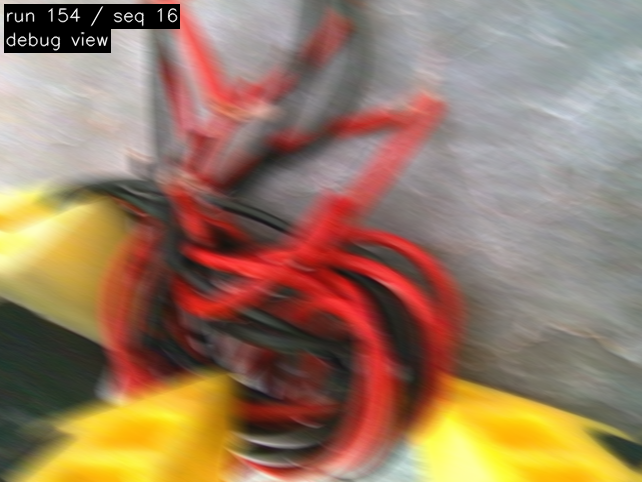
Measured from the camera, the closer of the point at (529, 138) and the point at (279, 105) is the point at (529, 138).
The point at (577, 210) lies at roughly 7.2 cm from the camera.
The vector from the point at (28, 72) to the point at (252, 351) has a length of 24.3 cm.
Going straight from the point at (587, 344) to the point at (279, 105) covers 8.9 cm.
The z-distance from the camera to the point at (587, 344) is 7.2 cm.
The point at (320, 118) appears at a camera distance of 10.6 cm.
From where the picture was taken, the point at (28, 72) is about 23.6 cm away.
